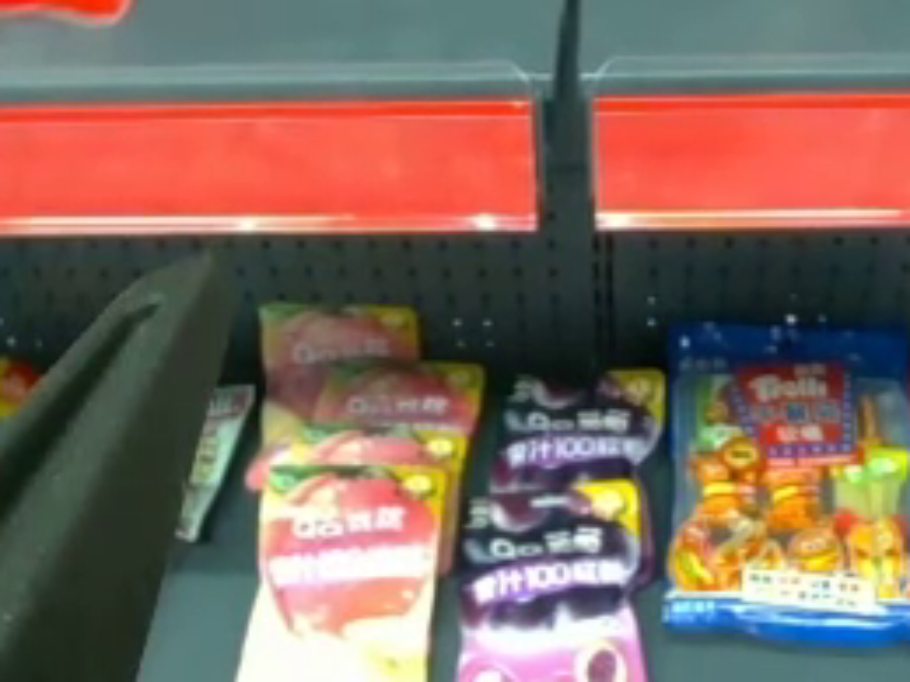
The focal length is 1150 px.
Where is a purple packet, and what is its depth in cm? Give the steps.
Position in the image: (547, 543)
Edges: (464, 605), (629, 601)
Size in the image = √((629 − 464)² + (605 − 601)²) = 165 px
Physical size ≈ 9.5 cm
Depth = focal length × physical size / size in the image = 1150 × 9.5 / 165 = 66.2 cm
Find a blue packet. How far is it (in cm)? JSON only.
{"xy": [806, 557], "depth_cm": 66.1}
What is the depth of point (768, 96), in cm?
33.9
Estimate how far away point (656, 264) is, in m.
0.775
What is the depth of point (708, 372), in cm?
75.8
